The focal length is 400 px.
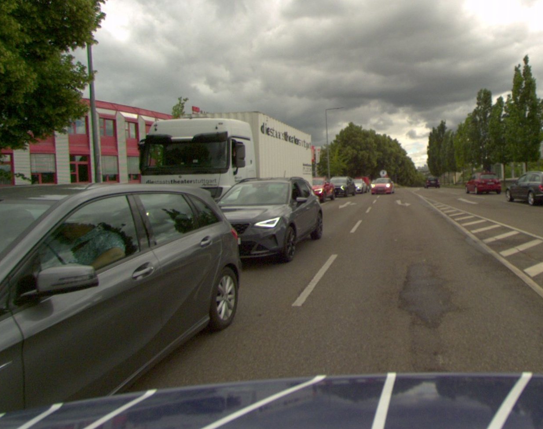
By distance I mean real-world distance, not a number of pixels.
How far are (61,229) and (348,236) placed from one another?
8572mm

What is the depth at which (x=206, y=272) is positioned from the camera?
162 inches

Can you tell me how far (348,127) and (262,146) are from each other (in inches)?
2233

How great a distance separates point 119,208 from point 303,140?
15.7 m

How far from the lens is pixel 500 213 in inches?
527

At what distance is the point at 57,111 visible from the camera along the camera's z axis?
14.2 metres

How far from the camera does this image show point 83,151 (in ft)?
109

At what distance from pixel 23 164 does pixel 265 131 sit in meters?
22.3

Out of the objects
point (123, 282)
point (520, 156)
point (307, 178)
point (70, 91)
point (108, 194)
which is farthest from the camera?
point (108, 194)

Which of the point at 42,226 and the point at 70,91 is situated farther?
the point at 70,91

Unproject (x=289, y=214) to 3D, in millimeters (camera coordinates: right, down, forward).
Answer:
(409, -6, 7861)

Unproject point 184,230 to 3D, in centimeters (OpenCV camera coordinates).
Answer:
(-73, 13, 418)

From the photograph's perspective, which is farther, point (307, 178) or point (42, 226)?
point (307, 178)

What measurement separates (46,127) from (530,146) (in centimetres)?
2634

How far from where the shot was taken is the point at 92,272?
3.17m

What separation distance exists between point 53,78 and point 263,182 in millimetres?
6965

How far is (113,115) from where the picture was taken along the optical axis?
34.9 m

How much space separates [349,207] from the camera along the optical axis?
2035 cm

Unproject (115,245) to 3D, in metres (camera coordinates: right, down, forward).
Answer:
(-0.99, 0.19, 3.25)

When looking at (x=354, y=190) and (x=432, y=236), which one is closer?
(x=432, y=236)

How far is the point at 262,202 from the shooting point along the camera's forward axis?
30.8 feet

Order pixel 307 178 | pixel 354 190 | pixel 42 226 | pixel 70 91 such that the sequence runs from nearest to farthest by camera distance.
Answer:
1. pixel 42 226
2. pixel 70 91
3. pixel 307 178
4. pixel 354 190

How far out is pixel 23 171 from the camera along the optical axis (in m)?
30.8
